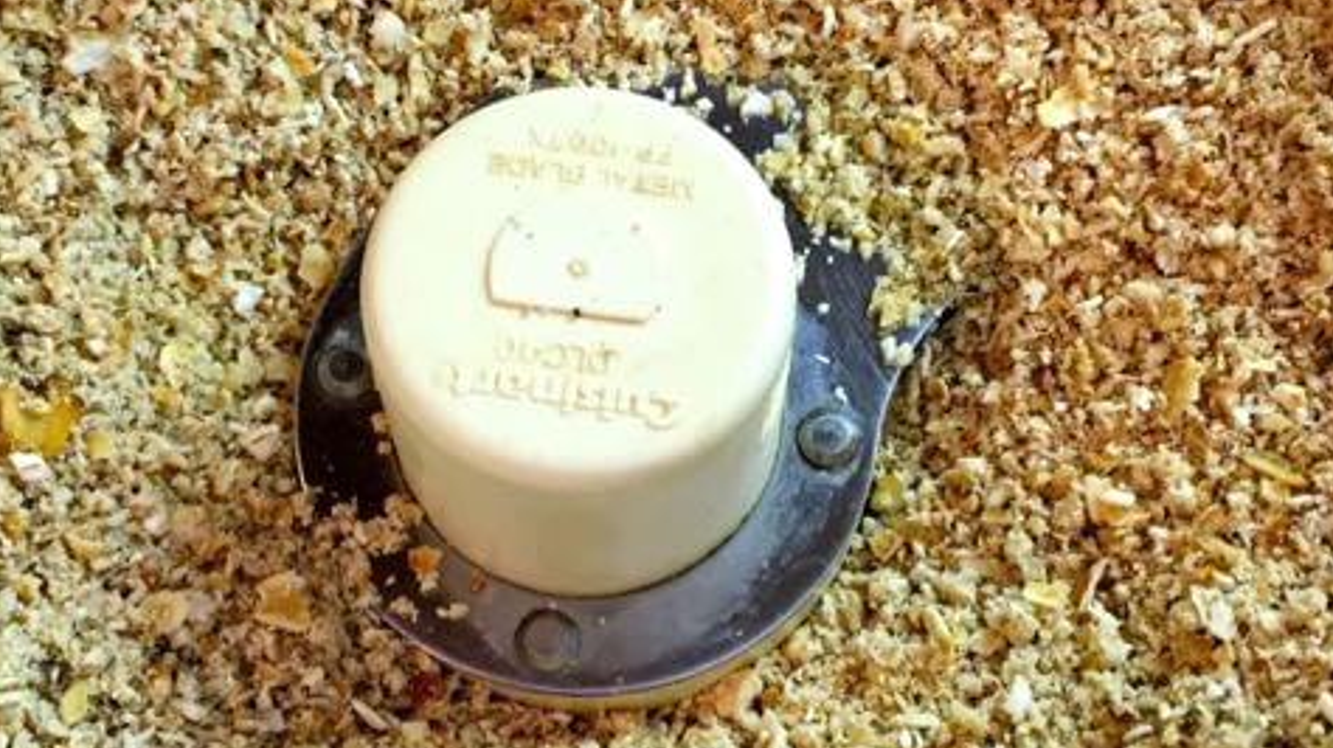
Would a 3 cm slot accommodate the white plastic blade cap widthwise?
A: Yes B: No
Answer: B
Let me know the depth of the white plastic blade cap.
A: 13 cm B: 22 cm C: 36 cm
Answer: C
